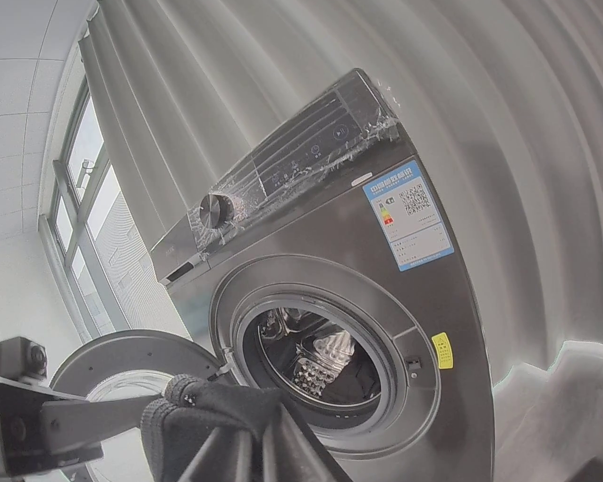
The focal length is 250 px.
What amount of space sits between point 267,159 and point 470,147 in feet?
1.891

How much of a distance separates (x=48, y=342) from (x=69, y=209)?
1.943 meters

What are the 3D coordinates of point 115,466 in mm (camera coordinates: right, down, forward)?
(-359, 459, 277)

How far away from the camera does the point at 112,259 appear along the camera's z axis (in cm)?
199.4

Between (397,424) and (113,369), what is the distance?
53.9 cm

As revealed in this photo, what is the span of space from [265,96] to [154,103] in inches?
21.85

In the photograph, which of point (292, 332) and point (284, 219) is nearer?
point (284, 219)

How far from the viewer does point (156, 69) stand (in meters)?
0.905

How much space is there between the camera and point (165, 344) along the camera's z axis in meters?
0.422

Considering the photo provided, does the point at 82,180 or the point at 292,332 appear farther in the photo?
the point at 82,180

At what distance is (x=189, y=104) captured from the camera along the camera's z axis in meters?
0.879

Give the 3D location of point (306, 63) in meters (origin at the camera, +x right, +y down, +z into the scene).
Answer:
(0.036, -0.571, 0.708)

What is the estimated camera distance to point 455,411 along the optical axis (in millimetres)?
283

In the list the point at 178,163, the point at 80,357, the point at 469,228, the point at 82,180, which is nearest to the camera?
the point at 80,357

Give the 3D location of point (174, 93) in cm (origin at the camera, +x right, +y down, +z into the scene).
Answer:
(-51.0, -65.0, 87.9)

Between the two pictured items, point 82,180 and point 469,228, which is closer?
point 469,228

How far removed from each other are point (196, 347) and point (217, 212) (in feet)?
0.995

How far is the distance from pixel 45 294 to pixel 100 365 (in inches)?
150.30

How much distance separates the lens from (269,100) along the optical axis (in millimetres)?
841

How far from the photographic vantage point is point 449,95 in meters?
0.566

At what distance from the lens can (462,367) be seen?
0.272m

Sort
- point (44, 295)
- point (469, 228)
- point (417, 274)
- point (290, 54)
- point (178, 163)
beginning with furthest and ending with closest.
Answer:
point (44, 295) → point (178, 163) → point (290, 54) → point (469, 228) → point (417, 274)

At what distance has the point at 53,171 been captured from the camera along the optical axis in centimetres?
205.1
